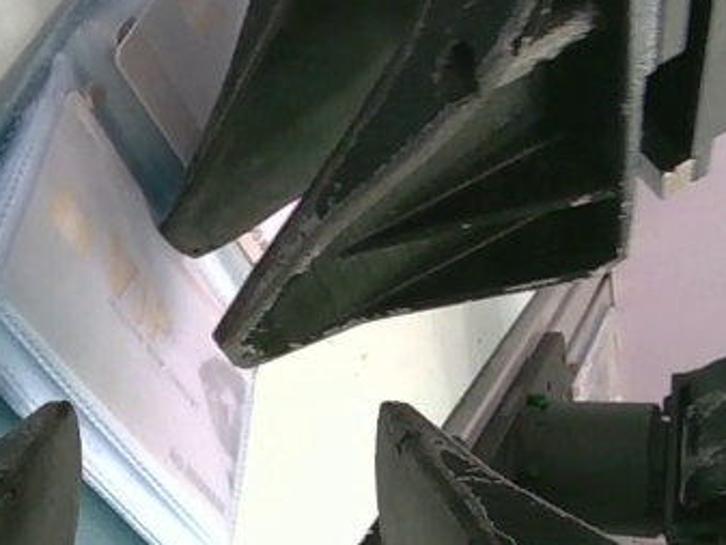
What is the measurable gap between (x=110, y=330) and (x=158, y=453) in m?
0.027

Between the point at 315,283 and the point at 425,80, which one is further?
the point at 315,283

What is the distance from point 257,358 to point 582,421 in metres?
0.287

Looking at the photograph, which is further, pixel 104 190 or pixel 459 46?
pixel 104 190

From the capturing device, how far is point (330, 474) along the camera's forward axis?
28.6 cm

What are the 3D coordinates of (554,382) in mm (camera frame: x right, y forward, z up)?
(101, 514, -60)

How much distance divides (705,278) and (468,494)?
26.25 inches

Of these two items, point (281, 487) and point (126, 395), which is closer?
point (126, 395)

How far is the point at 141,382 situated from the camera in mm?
179

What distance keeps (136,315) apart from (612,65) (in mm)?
99

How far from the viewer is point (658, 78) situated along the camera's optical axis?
175 millimetres

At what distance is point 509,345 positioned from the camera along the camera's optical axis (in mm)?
483

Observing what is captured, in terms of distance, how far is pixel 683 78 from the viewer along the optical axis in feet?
0.549

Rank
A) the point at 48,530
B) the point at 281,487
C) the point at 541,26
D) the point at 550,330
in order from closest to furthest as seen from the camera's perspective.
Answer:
the point at 48,530 → the point at 541,26 → the point at 281,487 → the point at 550,330

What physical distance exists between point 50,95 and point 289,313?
6.2cm

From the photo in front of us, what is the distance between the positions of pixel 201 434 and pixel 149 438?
0.067ft

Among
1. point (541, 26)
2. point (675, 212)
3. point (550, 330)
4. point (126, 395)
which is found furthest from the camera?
point (675, 212)

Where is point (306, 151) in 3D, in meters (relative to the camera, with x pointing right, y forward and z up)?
(-0.013, 0.202, 0.026)

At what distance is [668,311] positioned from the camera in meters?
0.743

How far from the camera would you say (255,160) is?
0.197 m

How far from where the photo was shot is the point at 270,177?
20.2 cm

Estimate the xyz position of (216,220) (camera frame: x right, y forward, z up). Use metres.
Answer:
(-0.033, 0.203, 0.011)

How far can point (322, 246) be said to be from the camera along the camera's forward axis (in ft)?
0.558
